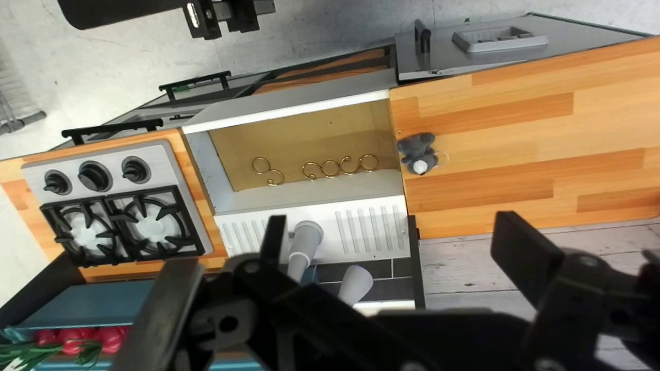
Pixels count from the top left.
**I'm checking: the point @ 304,134 further than 20 inches from the camera?**
Yes.

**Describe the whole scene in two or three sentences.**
A toy kitchen with a wood-patterned counter is seen from above, with a two-burner stove on the left and gold-colored hooks on a panel in the middle. A small dark gray object rests on the wooden surface to the right, and red vegetables with green leaves are at the lower left. Black gripper parts reach in from the bottom of the view.

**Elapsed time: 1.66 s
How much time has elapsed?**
1.66 s

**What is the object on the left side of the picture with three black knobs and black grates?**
A toy stove top

**What's the length of the vector from the point @ 304,134 to the point @ 415,148 in inches?**
9.1 inches.

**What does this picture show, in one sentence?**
It shows a play kitchen with a stove, gold hooks and a wood-patterned counter, seen past the dark parts of a gripper.

**Looking at this photo, would you say the surface at 135,130 is nearer to the camera than the point @ 415,148?**
No.

